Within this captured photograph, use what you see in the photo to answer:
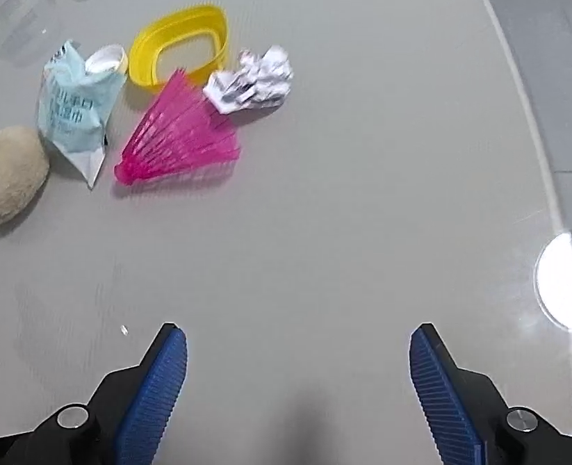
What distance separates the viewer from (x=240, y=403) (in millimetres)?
185

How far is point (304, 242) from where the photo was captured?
0.208m

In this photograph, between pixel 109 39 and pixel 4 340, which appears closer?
pixel 4 340

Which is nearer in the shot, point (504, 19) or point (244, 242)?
point (244, 242)

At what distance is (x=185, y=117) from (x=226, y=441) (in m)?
0.158

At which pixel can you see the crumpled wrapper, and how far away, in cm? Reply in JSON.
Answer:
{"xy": [251, 80], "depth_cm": 22.7}

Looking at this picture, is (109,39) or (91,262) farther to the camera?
(109,39)

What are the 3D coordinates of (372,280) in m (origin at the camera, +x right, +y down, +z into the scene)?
(0.040, 0.022, 0.193)

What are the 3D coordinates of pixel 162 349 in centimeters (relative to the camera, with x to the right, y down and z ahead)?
(-3.1, 2.9, 10.3)

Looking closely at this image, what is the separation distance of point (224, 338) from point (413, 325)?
0.088m

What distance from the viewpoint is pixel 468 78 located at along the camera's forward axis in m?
0.224

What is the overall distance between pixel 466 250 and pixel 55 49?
1.250 feet

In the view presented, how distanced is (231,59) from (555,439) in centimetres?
27.2

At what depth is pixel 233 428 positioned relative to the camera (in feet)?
0.594

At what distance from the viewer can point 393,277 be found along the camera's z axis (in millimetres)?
192

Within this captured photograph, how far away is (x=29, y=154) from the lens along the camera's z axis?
0.242m

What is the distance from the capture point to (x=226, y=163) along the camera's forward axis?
0.772ft

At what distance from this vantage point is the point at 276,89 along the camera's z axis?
0.231 metres
